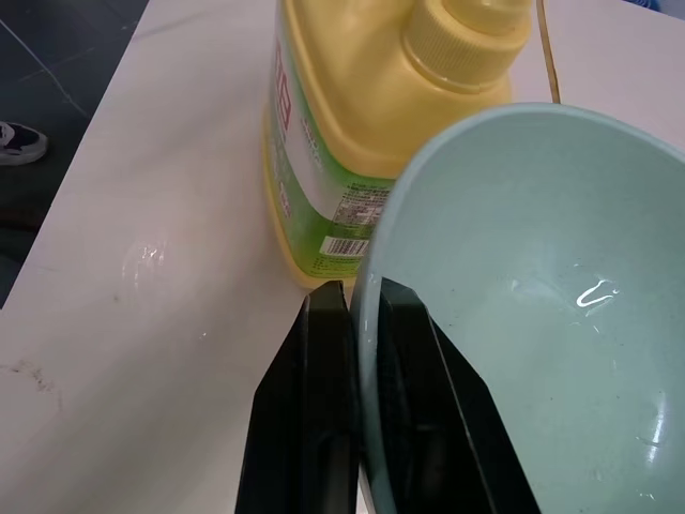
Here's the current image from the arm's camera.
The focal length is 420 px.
Query: Would the point at (386, 293) be farther from the viewpoint than the point at (84, 176)? Answer yes or no.
Result: No.
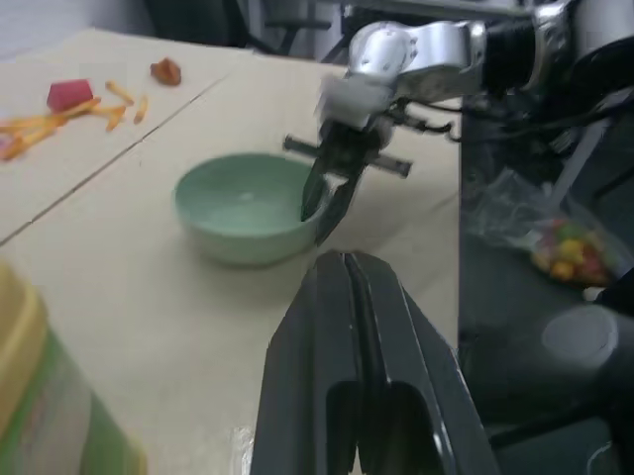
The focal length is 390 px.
Query: Would the point at (124, 186) be farther from the viewpoint than the point at (287, 262)? Answer yes or no.
Result: Yes.
